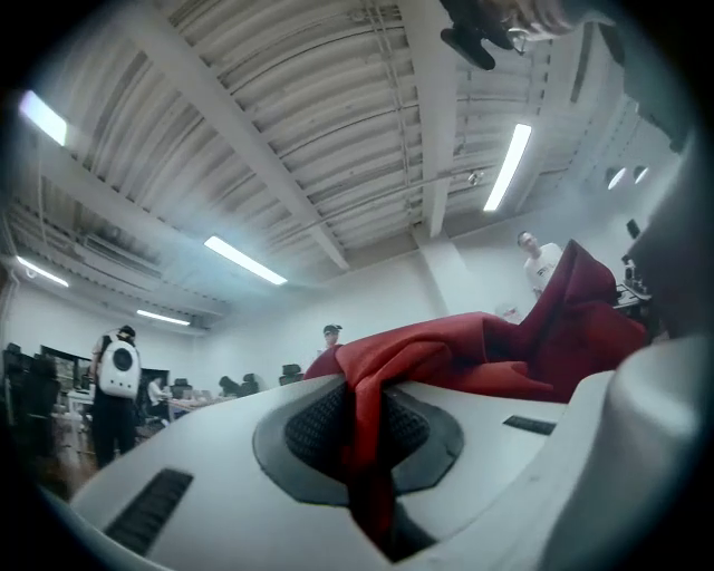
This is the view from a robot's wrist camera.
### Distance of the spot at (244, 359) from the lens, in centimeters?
304.5 centimeters.

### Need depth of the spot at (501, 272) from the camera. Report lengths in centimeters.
It's about 228.7 centimeters away.

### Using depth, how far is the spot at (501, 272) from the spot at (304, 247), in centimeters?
My estimate is 330.0 centimeters.

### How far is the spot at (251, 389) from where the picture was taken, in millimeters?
The camera is 2625 millimeters from the spot at (251, 389).

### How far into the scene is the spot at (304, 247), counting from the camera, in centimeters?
Maybe 262.9 centimeters.

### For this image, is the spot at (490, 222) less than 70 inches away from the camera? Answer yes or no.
no

